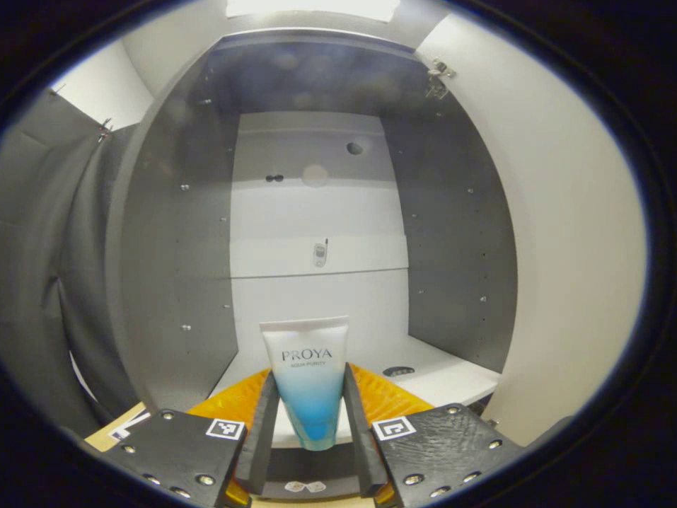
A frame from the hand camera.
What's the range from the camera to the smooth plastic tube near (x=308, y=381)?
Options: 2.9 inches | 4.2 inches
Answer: 4.2 inches
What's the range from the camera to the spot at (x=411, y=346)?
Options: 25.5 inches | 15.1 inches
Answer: 15.1 inches
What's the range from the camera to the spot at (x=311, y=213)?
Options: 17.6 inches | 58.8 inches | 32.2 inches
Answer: 17.6 inches
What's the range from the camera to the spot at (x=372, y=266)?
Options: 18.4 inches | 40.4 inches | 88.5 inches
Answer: 18.4 inches
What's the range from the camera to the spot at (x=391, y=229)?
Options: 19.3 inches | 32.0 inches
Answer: 19.3 inches
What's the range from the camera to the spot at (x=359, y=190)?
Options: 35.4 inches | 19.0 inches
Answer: 19.0 inches
